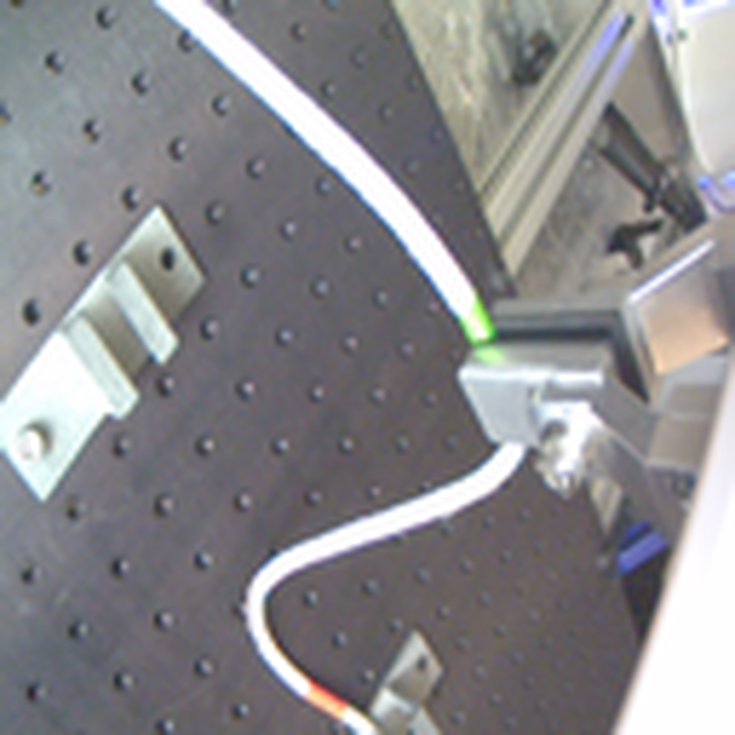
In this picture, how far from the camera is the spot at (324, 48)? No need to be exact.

27 cm.

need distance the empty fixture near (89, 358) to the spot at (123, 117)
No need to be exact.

8 cm.

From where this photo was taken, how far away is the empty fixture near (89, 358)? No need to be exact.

18 cm.

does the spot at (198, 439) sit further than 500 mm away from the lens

No.

